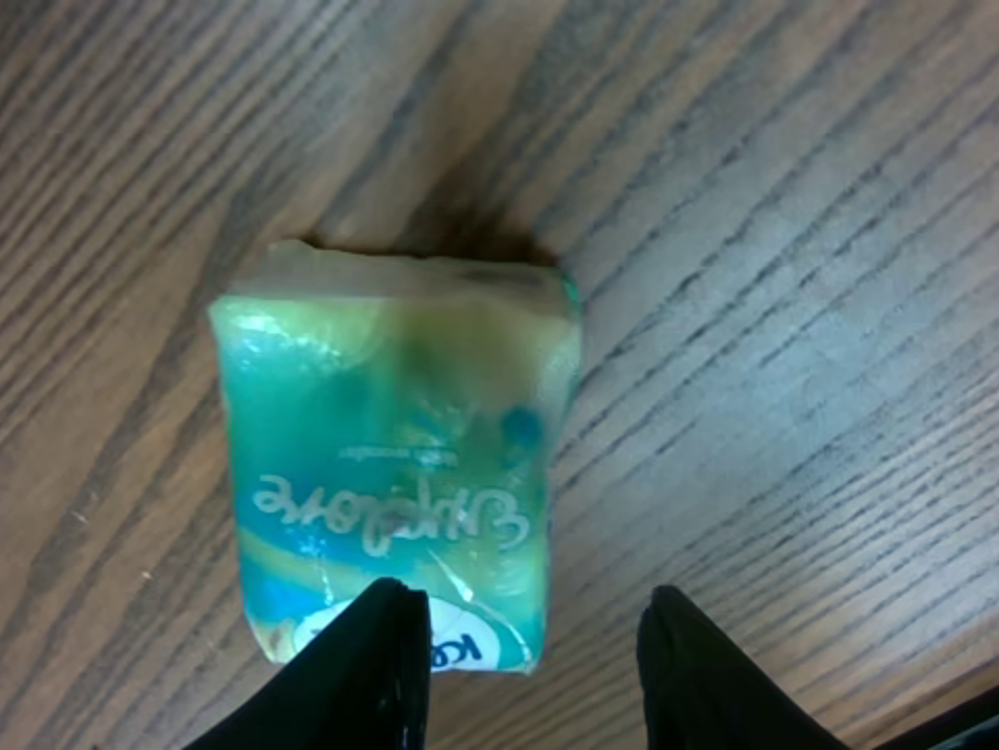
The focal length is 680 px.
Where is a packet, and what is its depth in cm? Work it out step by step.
Pixel: (398, 361)
Opposite edges: (230, 449), (546, 465)
Apparent size = √((546 − 230)² + (465 − 449)²) = 316 px
Real size ≈ 4.7 cm
Distance = focal length × real size / apparent size = 680 × 4.7 / 316 = 10.1 cm
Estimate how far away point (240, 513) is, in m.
0.104
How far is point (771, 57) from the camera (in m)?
0.101
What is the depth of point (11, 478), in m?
0.133
